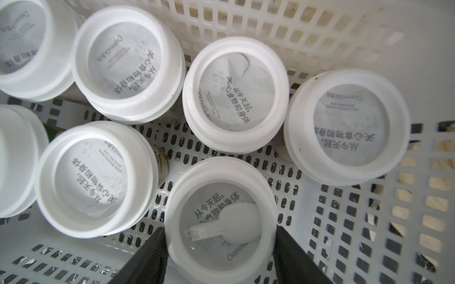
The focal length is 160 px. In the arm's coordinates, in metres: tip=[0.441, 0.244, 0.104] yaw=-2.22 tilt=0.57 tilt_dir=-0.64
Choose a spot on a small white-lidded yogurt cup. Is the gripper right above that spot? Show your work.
Small white-lidded yogurt cup: pixel (128, 60)
Where the gripper would land: (221, 234)
Gap right in the image ≈ -0.063 m
Gap up in the image ≈ 0.104 m
Image right, in the arm's axes = (cos(yaw), sin(yaw)) = (cos(-2.22), sin(-2.22)) = (-0.605, -0.797)
Image up, in the arm's axes = (-sin(yaw), cos(yaw)) = (0.797, -0.605)
Move = gap right × image right + gap up × image up = -0.063 × (-0.605, -0.797) + 0.104 × (0.797, -0.605) = (0.121, -0.013) m
Goal = tip + move = (0.441, 0.244) + (0.121, -0.013) = (0.562, 0.231) m
Distance to move = √(0.121² + (-0.013)²) = 0.122 m
Lined up (within 0.02 m)? 0.122 ≥ 0.02, so no
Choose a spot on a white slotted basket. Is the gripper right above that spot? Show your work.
White slotted basket: pixel (394, 37)
Where the gripper would land: (221, 234)
Gap right in the image ≈ 0.102 m
Gap up in the image ≈ 0.109 m
Image right, in the arm's axes = (cos(yaw), sin(yaw)) = (cos(-2.22), sin(-2.22)) = (-0.605, -0.797)
Image up, in the arm's axes = (-sin(yaw), cos(yaw)) = (0.797, -0.605)
Move = gap right × image right + gap up × image up = 0.102 × (-0.605, -0.797) + 0.109 × (0.797, -0.605) = (0.025, -0.147) m
Goal = tip + move = (0.441, 0.244) + (0.025, -0.147) = (0.466, 0.097) m
Distance to move = √(0.025² + (-0.147)²) = 0.149 m
Lined up (within 0.02 m)? 0.149 ≥ 0.02, so no
